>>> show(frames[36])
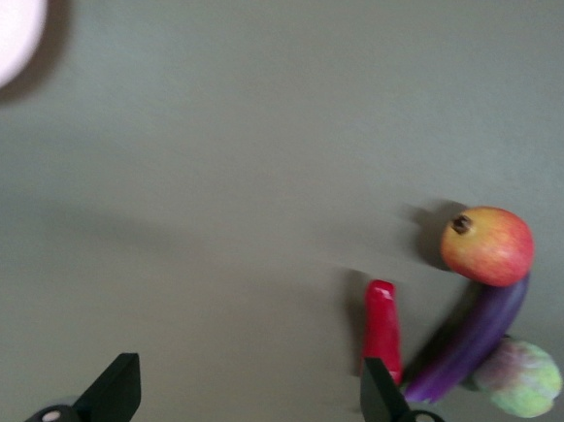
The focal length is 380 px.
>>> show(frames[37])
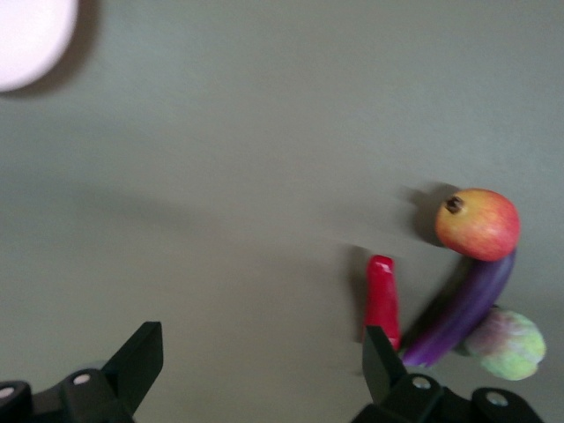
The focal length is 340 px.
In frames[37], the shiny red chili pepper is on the right.
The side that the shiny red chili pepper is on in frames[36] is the right.
